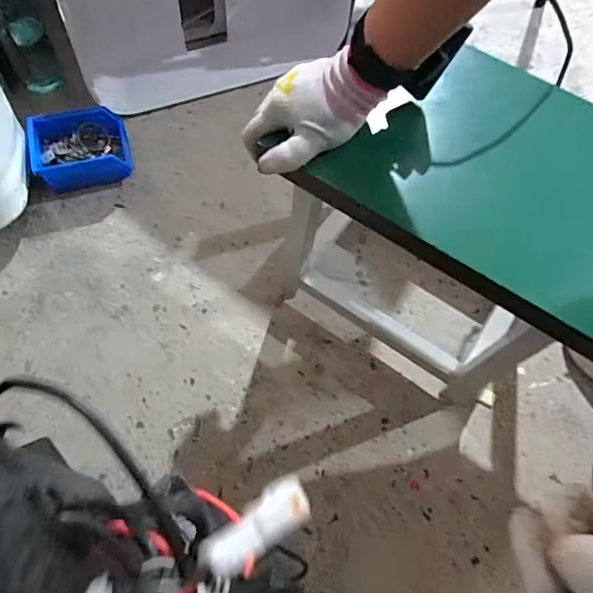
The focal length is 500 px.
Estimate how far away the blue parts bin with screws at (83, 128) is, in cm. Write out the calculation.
Endpoints: (28, 158), (129, 141)
Actual span ≈ 15.9 cm
Span in pixels = √((129 - 28)² + (158 - 141)²) = 102 px
Distance = focal length · actual span / span in pixels = 500 · 15.9 / 102 = 77.9 cm
